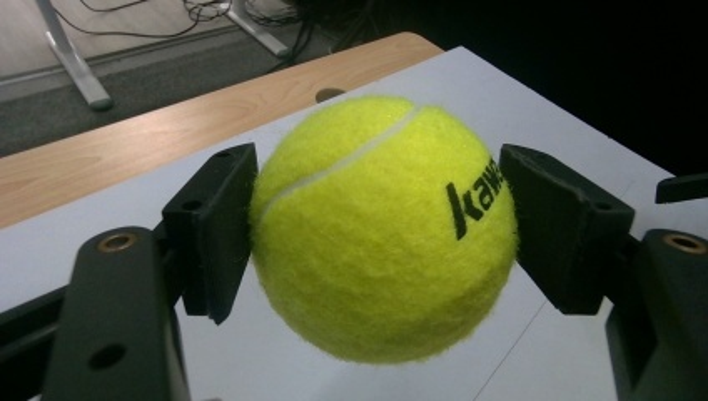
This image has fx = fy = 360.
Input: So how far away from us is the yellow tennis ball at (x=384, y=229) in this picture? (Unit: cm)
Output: 5.9
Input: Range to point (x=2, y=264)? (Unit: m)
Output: 0.243
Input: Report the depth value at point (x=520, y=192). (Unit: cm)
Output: 9.5
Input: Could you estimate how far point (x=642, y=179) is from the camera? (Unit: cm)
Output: 43.1
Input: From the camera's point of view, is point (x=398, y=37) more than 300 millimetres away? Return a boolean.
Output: True
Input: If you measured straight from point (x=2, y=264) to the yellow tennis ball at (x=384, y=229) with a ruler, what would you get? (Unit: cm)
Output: 30.6
